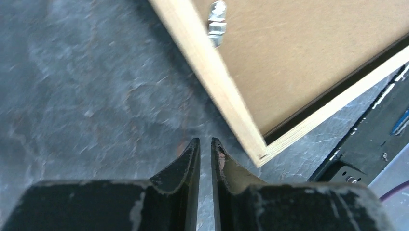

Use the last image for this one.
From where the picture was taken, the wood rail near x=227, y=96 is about 5.1 inches away.
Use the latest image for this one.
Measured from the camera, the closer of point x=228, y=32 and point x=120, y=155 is point x=228, y=32.
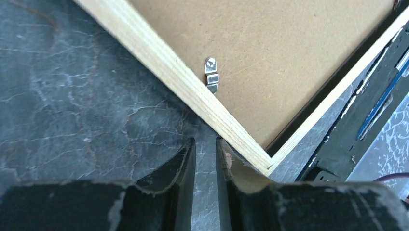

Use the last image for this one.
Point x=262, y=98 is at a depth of 6.5 inches.
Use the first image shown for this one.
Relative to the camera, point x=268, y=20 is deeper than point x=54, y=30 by 1.0 inches.
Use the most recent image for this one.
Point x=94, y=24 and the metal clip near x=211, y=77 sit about 2.7 inches from each other.
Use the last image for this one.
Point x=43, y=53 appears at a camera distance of 3.7 inches.
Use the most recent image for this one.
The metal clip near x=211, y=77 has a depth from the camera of 5.2 inches.
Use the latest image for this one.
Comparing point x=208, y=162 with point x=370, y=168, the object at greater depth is point x=370, y=168.
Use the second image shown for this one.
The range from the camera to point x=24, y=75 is 3.7 inches.
